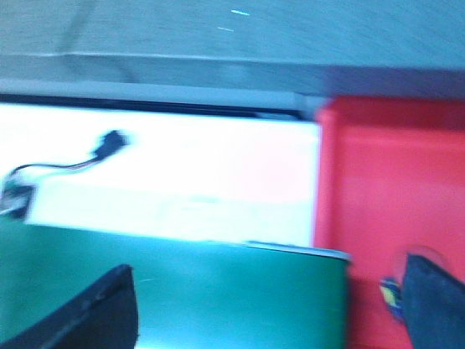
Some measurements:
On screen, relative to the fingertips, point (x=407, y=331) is lower.
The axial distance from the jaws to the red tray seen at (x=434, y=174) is 27.8 cm.
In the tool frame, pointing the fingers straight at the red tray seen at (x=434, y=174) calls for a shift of 15.8 cm to the right and 6.4 cm down.
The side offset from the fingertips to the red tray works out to 15.8 cm to the right.
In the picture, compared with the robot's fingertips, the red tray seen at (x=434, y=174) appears higher.
